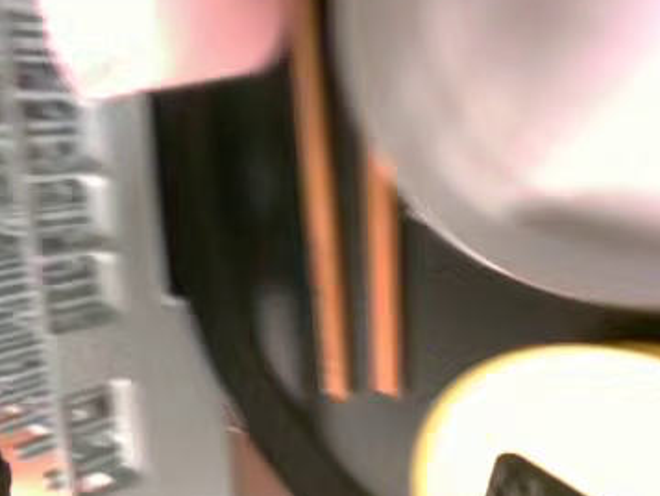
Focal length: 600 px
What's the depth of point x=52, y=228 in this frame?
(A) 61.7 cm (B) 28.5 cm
B
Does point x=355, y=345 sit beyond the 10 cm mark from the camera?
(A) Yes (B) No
A
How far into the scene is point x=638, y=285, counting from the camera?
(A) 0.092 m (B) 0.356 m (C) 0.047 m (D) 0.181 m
D
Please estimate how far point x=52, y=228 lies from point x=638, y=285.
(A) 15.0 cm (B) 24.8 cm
B
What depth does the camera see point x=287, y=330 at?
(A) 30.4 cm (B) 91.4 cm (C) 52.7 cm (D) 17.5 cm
A
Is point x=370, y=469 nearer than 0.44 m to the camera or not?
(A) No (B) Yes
B
